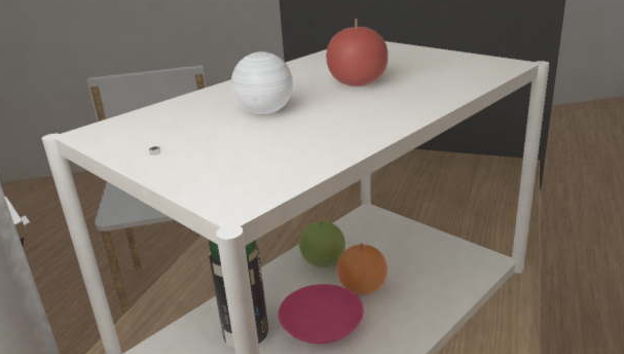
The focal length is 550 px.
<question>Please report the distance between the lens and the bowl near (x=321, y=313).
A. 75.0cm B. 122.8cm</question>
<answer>A.</answer>
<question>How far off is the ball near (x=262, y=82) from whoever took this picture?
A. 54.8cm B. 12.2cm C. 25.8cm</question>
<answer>A.</answer>
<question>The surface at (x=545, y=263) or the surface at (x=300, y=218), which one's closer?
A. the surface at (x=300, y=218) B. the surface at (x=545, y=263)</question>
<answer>A.</answer>
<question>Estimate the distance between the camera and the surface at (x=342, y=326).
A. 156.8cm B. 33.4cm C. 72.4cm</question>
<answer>C.</answer>
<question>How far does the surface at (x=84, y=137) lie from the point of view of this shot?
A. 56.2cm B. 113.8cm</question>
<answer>A.</answer>
